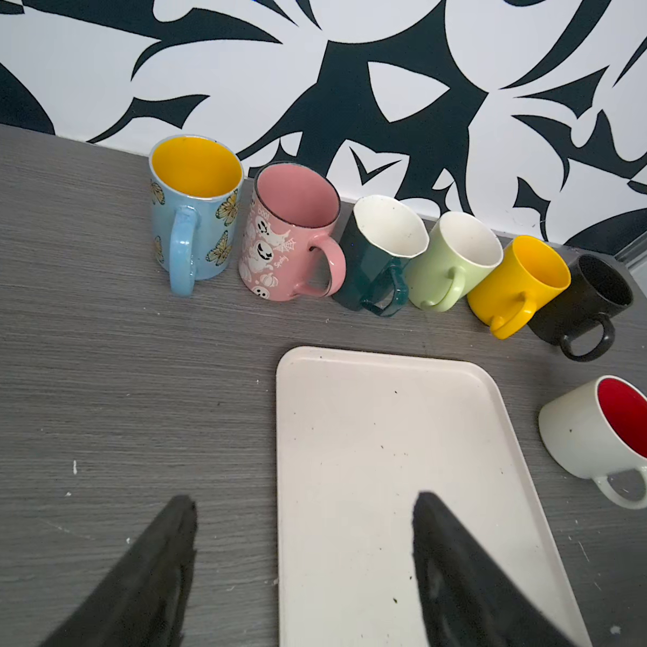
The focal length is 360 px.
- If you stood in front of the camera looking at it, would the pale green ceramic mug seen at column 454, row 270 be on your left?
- yes
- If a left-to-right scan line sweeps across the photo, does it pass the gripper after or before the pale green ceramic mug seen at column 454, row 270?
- before
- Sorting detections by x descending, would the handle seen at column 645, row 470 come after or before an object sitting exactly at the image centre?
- before
